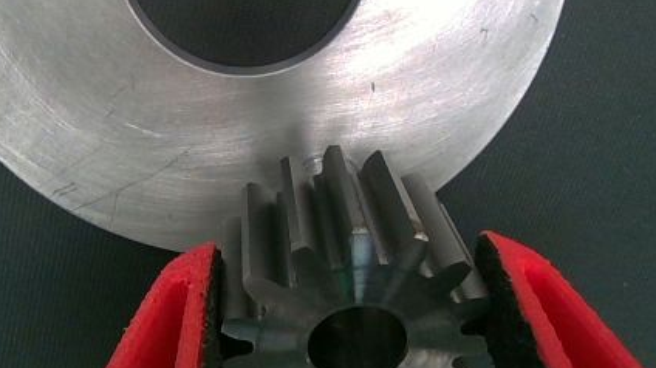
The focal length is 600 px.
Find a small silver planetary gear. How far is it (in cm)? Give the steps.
Location: (350, 330)
Endpoints: (225, 290), (485, 296)
Size in pixels = √((485 - 225)² + (296 - 290)²) = 260 px
Physical size ≈ 3.7 cm
Distance = focal length × physical size / size in pixels = 600 × 3.7 / 260 = 8.5 cm
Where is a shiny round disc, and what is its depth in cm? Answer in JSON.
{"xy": [28, 90], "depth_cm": 12.6}
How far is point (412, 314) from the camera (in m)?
0.087
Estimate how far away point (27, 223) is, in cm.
13.9
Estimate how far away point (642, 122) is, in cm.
14.4
